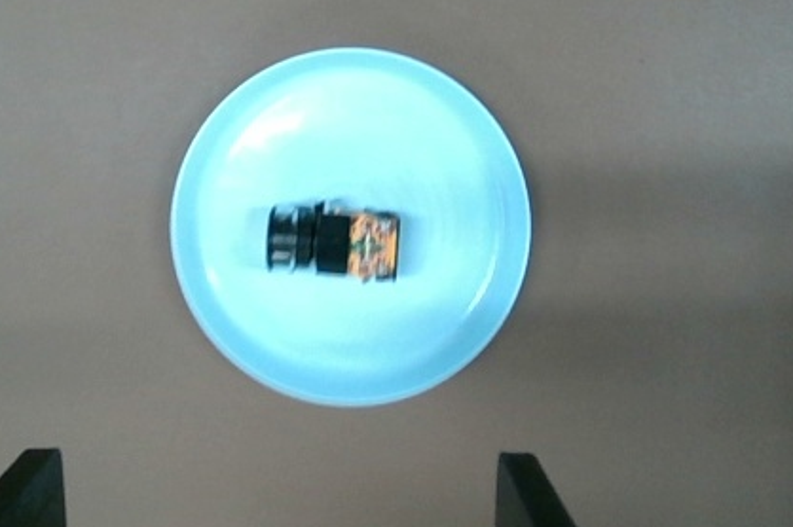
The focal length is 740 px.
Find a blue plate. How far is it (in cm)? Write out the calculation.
Pixel: (368, 129)
Endpoints: (171, 226), (530, 226)
Apparent size = 530 - 171 = 359 px
Physical size ≈ 18.5 cm
Depth = focal length * physical size / apparent size = 740 * 18.5 / 359 = 38.1 cm
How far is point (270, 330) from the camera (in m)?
0.400
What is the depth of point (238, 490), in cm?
41.7
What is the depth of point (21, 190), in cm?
40.8
